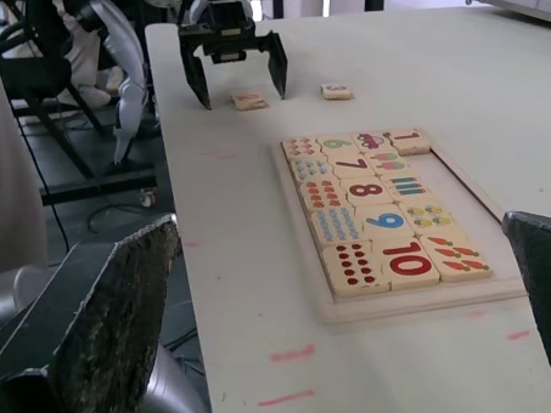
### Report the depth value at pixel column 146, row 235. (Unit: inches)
Roughly 3.4 inches.

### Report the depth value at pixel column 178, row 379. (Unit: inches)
Roughly 19.2 inches.

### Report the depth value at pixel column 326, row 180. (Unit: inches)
Roughly 12.8 inches.

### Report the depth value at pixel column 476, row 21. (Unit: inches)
Roughly 30.3 inches.

